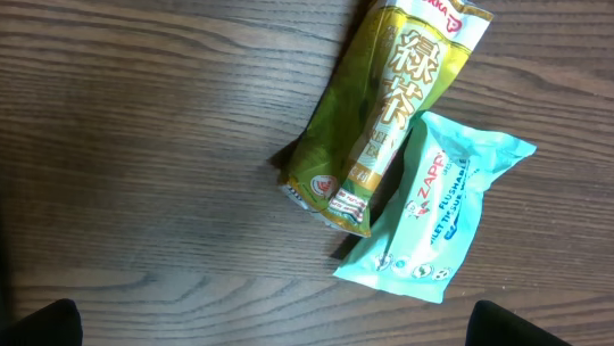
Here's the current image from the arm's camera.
Q: Before grasping the green foil drink pouch seen at <421, 30>, does the gripper need to go left?
1. Yes 2. No
A: 2. No
Q: Before grasping the pale teal plastic packet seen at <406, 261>, does the gripper need to go left?
1. No 2. Yes
A: 1. No
Q: If the end effector travels 25 centimeters straight along where it's pointed, does it stop short of the pale teal plastic packet?
1. Yes 2. No
A: 2. No
Q: how much further forward from the gripper tips to the green foil drink pouch seen at <421, 30>
1. 22 centimeters 2. 12 centimeters 3. 40 centimeters 4. 6 centimeters
A: 2. 12 centimeters
